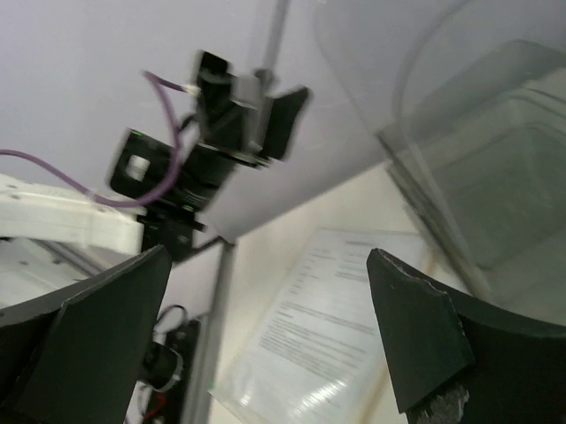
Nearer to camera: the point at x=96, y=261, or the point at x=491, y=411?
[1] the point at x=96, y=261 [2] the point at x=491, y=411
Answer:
[2]
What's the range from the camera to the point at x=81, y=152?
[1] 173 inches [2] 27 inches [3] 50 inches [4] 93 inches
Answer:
[2]
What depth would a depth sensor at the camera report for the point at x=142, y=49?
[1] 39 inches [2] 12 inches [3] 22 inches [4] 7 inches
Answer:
[3]
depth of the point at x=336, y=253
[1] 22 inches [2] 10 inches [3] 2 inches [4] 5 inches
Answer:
[1]
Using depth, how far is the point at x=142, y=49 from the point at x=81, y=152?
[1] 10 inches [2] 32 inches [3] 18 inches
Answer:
[1]
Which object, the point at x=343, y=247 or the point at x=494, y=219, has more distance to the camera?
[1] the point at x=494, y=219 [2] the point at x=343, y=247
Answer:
[2]
